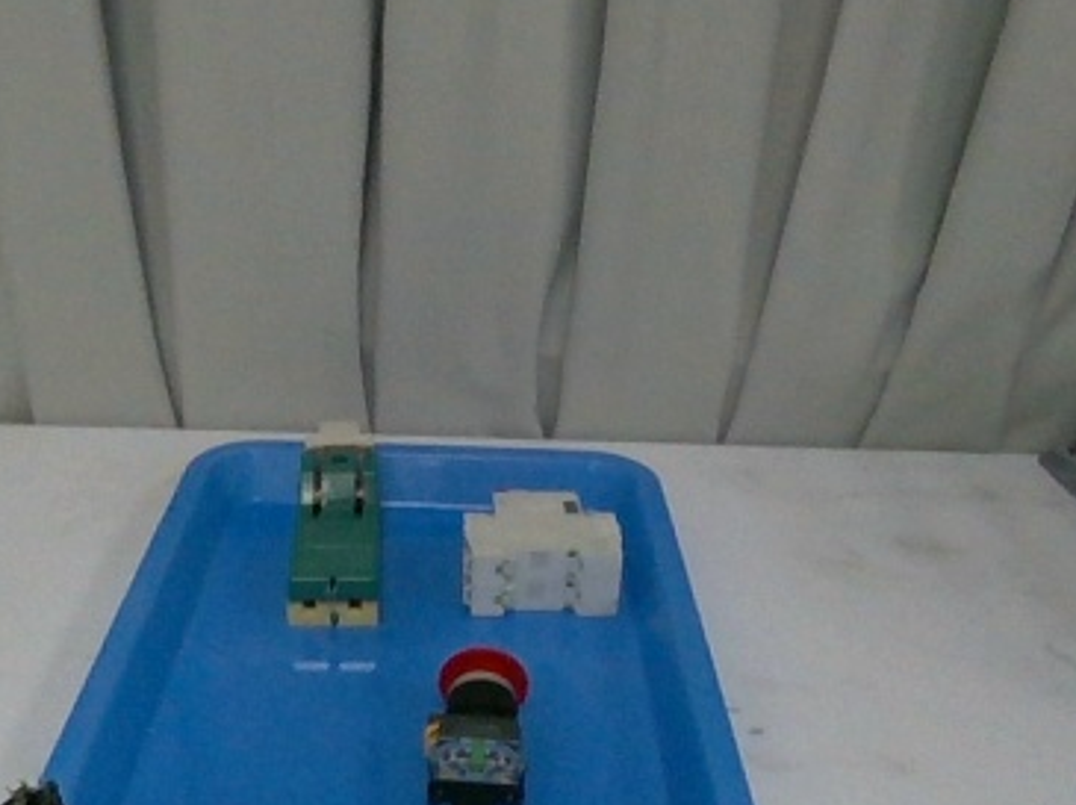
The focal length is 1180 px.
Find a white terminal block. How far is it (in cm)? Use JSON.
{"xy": [540, 552], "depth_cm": 57.7}
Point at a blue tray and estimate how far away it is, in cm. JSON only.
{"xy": [237, 741], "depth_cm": 50.5}
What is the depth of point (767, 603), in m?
0.605
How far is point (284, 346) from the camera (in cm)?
69.9
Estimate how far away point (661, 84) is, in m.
0.600
